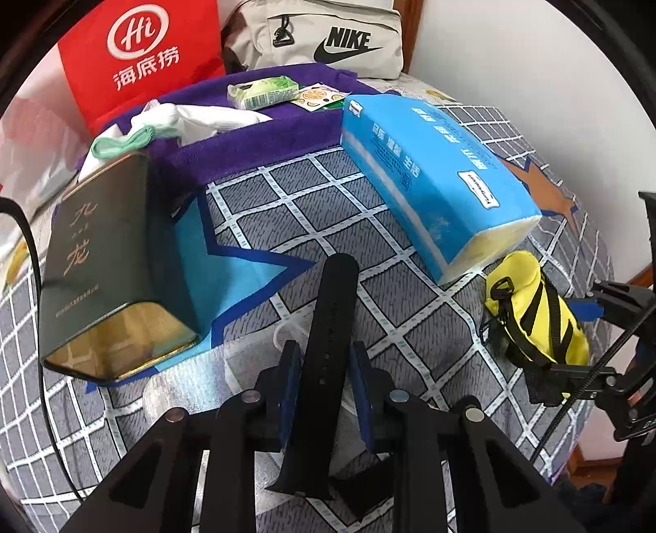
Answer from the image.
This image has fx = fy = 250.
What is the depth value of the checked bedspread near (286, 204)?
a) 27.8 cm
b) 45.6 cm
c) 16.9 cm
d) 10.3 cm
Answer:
c
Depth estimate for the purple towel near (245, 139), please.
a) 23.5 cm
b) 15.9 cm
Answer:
b
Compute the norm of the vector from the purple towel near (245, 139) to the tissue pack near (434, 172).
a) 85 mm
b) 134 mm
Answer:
b
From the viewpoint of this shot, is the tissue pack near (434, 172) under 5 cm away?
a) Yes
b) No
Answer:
b
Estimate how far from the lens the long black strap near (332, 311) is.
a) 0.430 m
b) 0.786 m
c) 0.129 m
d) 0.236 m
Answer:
c
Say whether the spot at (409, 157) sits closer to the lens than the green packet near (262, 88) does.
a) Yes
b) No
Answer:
a
